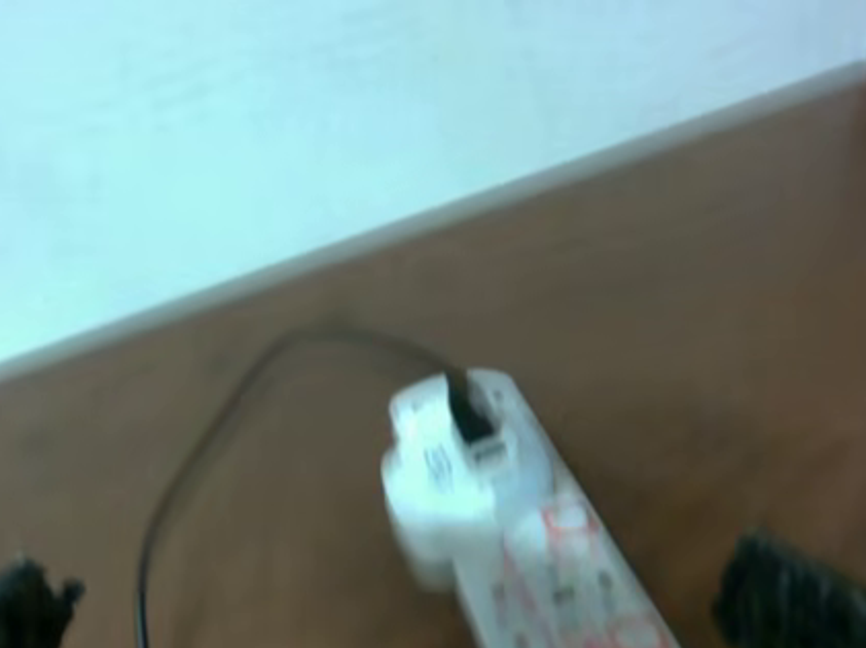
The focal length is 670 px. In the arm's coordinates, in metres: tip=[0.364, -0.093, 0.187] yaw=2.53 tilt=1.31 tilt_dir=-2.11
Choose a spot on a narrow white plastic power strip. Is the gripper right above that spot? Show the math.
Narrow white plastic power strip: at (502, 535)
Where the gripper would land: below the image
Gap right in the image ≈ 0.018 m
Gap up in the image ≈ 0.119 m
Image right, in the arm's axes = (cos(yaw), sin(yaw)) = (cos(2.53), sin(2.53)) = (-0.819, 0.574)
Image up, in the arm's axes = (-sin(yaw), cos(yaw)) = (-0.574, -0.819)
Move = gap right × image right + gap up × image up = 0.018 × (-0.819, 0.574) + 0.119 × (-0.574, -0.819) = (-0.083, -0.087) m
Target = tip + move = (0.364, -0.093) + (-0.083, -0.087) = (0.281, -0.180) m
Distance to move = √((-0.083)² + (-0.087)²) = 0.120 m
Lined up (within 0.02 m)? 0.120 ≥ 0.02, so no
